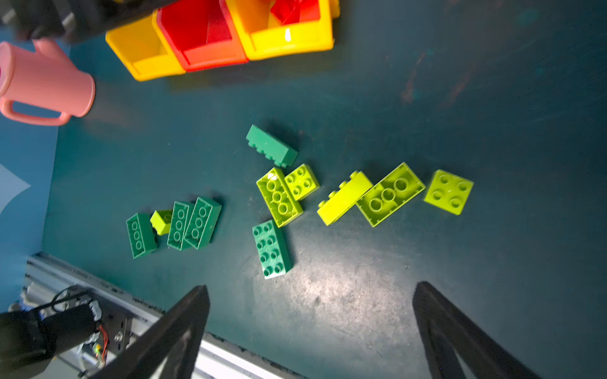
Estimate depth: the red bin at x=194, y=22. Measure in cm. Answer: I'd say 32.8 centimetres.
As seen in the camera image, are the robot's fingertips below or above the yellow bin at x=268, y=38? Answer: In the camera image, the robot's fingertips are below the yellow bin at x=268, y=38.
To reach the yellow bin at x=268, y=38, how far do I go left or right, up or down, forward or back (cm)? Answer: About 4.8 centimetres left, 12.0 centimetres up and 25.1 centimetres forward.
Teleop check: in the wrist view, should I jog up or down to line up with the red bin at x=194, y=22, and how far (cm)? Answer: Roughly 14.8 centimetres up.
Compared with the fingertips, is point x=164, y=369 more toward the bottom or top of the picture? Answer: Point x=164, y=369 is closer to the bottom edge than the fingertips.
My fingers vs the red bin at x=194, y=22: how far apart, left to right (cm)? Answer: Just about 17.3 centimetres left.
